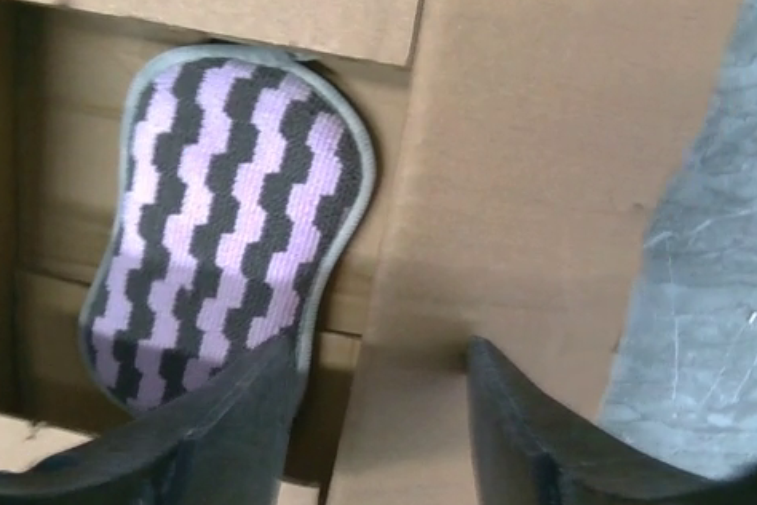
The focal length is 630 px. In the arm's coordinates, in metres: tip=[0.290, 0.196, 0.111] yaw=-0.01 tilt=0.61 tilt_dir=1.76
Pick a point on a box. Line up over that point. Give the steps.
Box: pixel (539, 112)
Spot straight below the gripper: (380, 345)
Error right in the image ≈ 0.034 m
Error up in the image ≈ 0.054 m
Image right, in the arm's axes = (cos(yaw), sin(yaw)) = (cos(-0.01), sin(-0.01)) = (1.000, -0.010)
Image up, in the arm's axes = (-sin(yaw), cos(yaw)) = (0.010, 1.000)
Move = error right × image right + error up × image up = 0.034 × (1.000, -0.010) + 0.054 × (0.010, 1.000) = (0.035, 0.054) m
Goal = tip + move = (0.290, 0.196) + (0.035, 0.054) = (0.325, 0.250) m
Length of the move = √(0.035² + 0.054²) = 0.064 m
Lined up already (within 0.02 m)? 0.064 ≥ 0.02, so no
